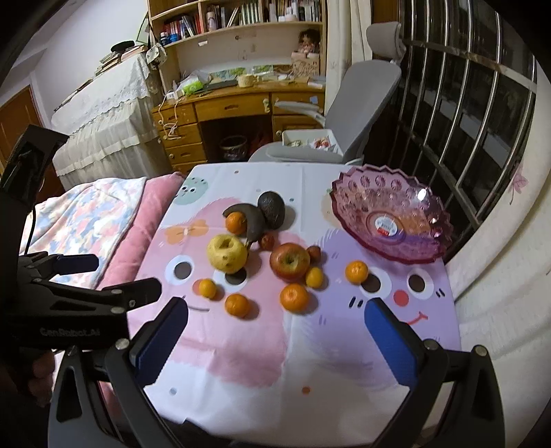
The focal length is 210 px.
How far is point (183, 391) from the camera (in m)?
0.25
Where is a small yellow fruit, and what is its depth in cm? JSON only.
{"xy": [314, 277], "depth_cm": 33.6}
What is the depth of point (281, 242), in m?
0.42
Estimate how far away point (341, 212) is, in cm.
38.4
